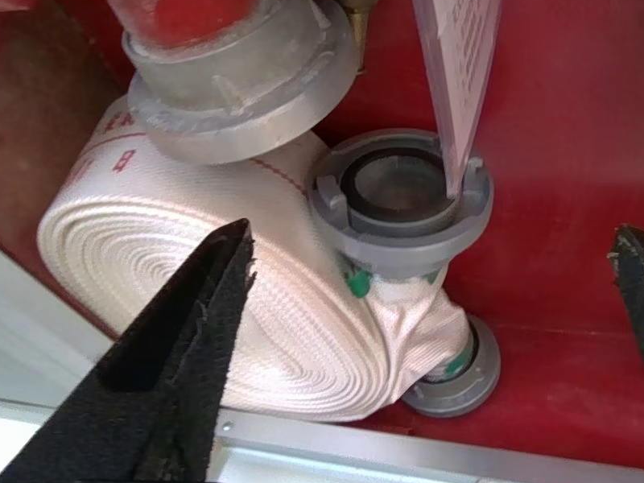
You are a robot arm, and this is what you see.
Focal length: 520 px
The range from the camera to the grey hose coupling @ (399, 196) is 306 millimeters.
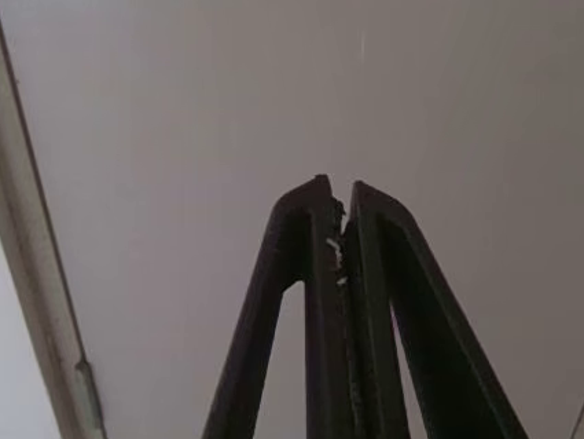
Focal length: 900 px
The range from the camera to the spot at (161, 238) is 766 millimeters.
